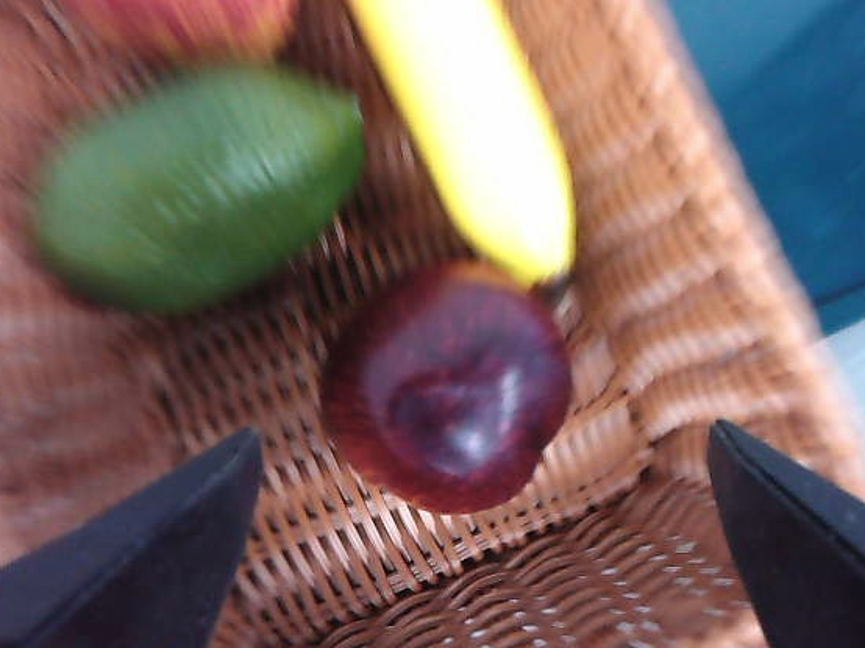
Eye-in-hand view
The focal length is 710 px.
- the plum @ <448, 388> breadth: 2.3 in
- closer to viewer the green oval fruit @ <197, 186> vs the banana @ <453, 72>: The green oval fruit
- closer to viewer the wicker basket @ <664, 291> vs the plum @ <448, 388>: The plum
